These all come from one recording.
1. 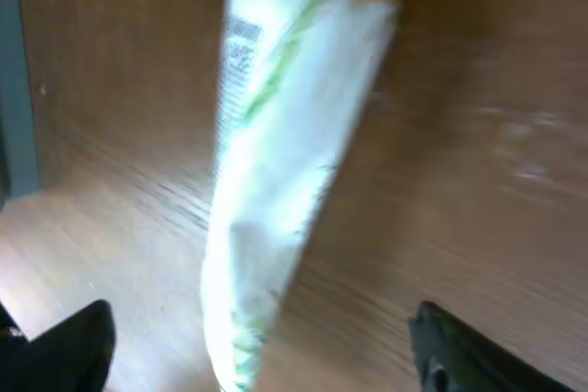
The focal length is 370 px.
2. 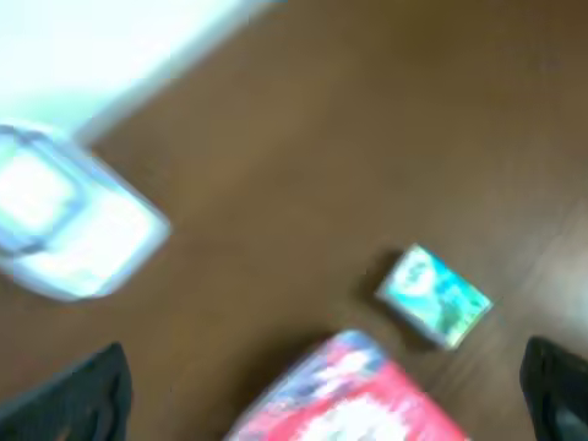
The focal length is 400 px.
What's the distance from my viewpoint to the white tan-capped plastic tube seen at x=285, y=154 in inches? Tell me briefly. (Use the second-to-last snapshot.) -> Roughly 4.7 inches.
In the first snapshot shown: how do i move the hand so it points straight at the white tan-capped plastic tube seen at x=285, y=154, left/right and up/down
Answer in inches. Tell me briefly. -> Correction is 0.3 inches to the right and 1.2 inches up.
